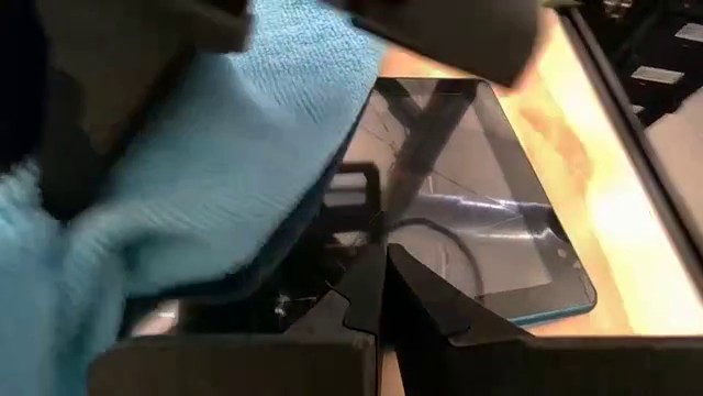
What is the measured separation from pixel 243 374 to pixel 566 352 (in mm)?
32

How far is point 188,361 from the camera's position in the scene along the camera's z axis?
0.04m

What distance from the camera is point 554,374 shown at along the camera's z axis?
35mm

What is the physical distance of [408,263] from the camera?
92mm

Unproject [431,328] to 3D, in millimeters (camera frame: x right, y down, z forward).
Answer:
(14, 22, 63)

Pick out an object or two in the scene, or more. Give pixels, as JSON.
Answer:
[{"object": "cloth", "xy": [209, 165]}, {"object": "dark grey tablet", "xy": [482, 198]}]

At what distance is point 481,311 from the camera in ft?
0.22

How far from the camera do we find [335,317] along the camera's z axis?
6.4 cm

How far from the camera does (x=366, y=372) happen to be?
1.42 inches

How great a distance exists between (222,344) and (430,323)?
4.0 cm

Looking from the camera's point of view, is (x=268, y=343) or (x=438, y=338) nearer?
(x=268, y=343)

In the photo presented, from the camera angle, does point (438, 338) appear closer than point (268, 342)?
No

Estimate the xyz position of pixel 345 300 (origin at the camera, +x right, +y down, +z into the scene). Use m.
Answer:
(-0.002, 0.020, 0.070)

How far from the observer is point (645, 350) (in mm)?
35

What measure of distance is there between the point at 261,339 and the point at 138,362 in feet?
0.04

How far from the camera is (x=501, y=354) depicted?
40mm
